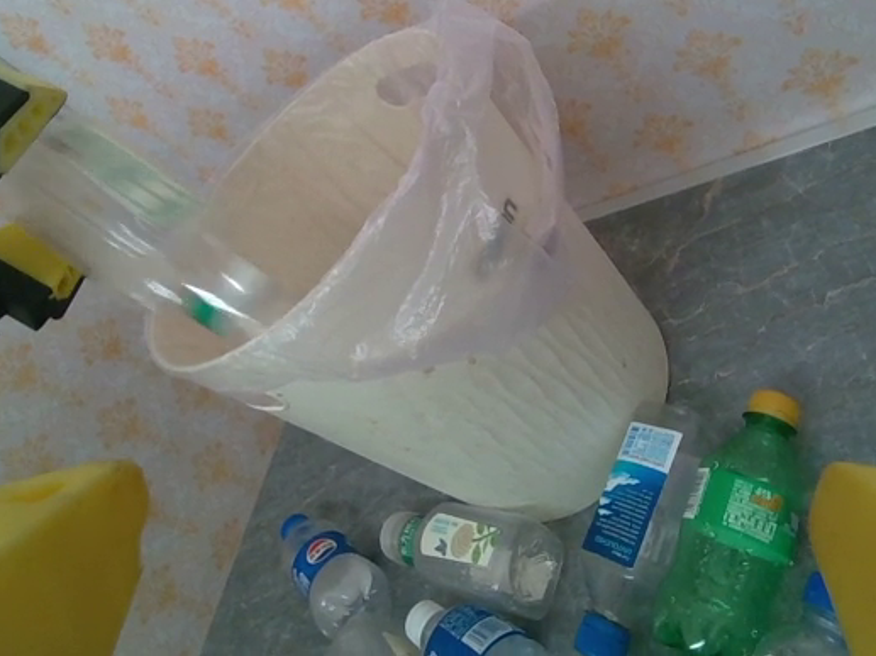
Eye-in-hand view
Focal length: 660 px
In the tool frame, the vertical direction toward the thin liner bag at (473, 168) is down.
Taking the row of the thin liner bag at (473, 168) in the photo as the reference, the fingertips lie below it.
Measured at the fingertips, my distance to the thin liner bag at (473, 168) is 9.0 in.
